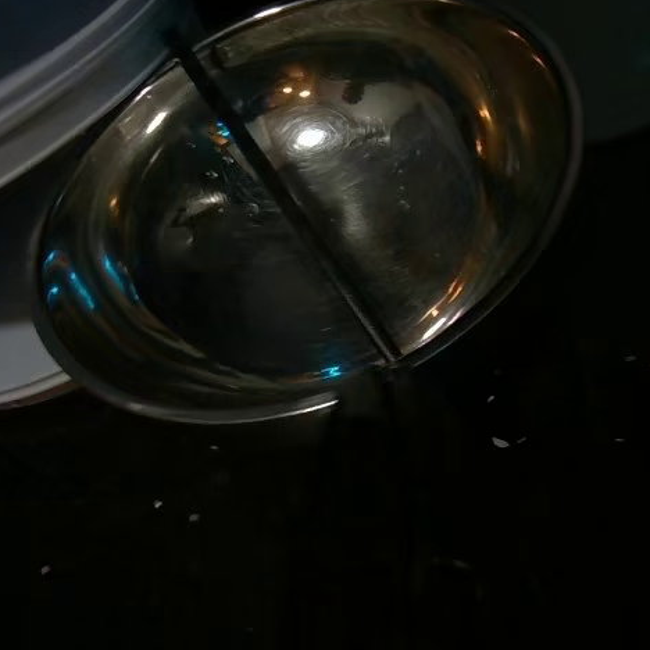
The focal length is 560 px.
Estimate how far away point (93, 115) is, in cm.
17.6
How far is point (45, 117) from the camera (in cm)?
16.8
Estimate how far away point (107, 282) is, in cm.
15.2
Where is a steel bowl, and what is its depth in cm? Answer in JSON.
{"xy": [411, 115], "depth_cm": 15.3}
